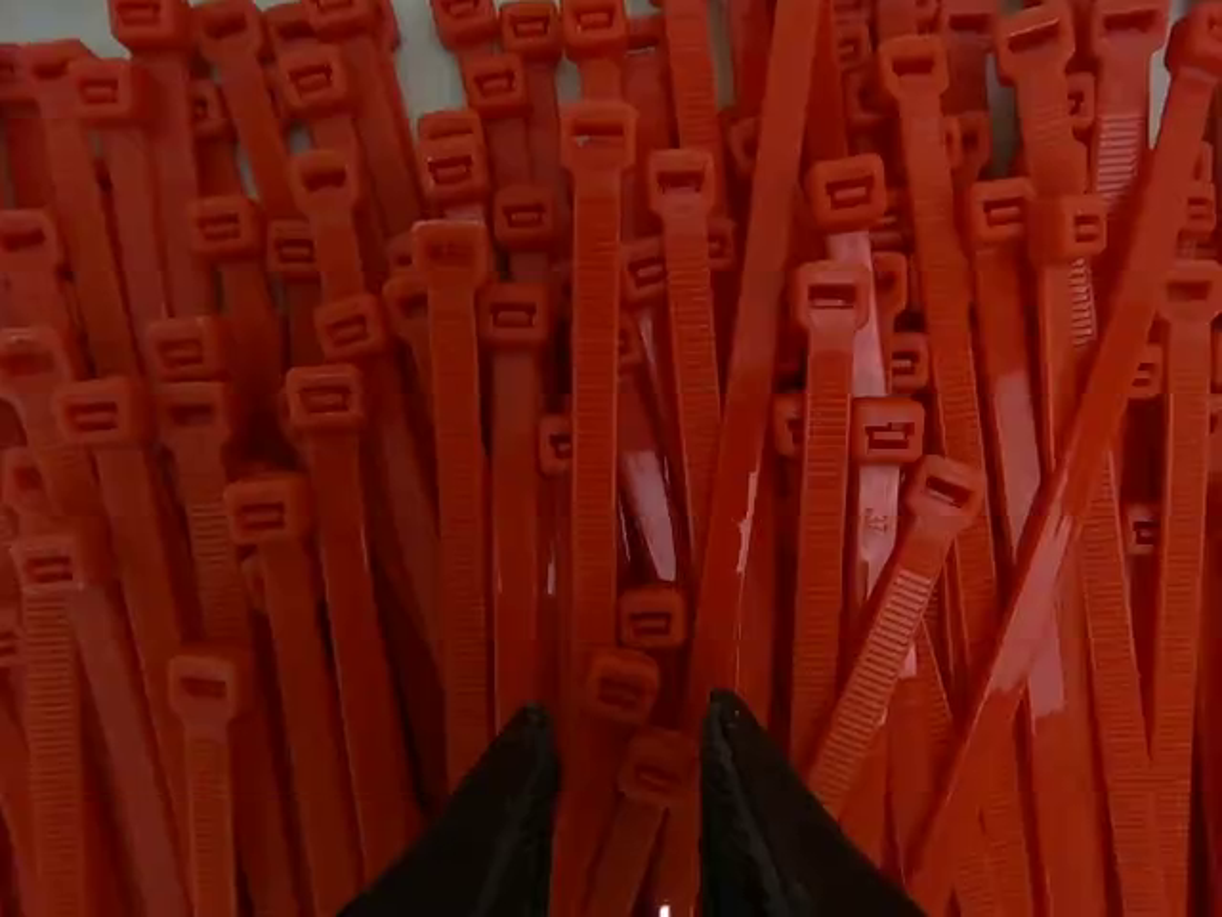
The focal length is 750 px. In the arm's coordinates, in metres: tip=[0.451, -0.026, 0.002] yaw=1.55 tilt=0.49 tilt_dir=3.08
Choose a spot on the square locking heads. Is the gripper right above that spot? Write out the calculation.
Square locking heads: at (596, 134)
Where the gripper would land: (630, 731)
Error right in the image ≈ -0.005 m
Error up in the image ≈ 0.077 m
Image right, in the arm's axes = (cos(yaw), sin(yaw)) = (cos(1.55), sin(1.55)) = (0.021, 1.000)
Image up, in the arm's axes = (-sin(yaw), cos(yaw)) = (-1.000, 0.021)
Move = error right * image right + error up * image up = -0.005 * (0.021, 1.000) + 0.077 * (-1.000, 0.021) = (-0.077, -0.003) m
Goal = tip + move = (0.451, -0.026) + (-0.077, -0.003) = (0.374, -0.029) m
Distance to move = sqrt((-0.077)^2 + (-0.003)^2) = 0.077 m
Lined up (within 0.02 m)? 0.077 >= 0.02, so no
